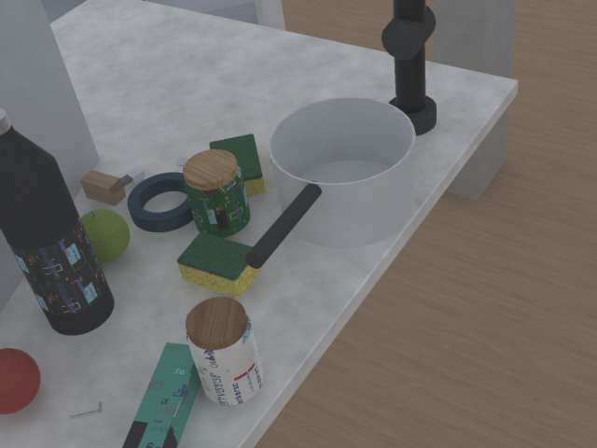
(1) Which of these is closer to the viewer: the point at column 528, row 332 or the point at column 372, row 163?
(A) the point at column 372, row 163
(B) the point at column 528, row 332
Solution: A
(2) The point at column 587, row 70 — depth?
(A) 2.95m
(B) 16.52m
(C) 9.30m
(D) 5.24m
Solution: A
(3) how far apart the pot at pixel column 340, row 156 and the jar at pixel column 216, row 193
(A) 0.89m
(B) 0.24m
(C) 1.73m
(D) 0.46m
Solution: B
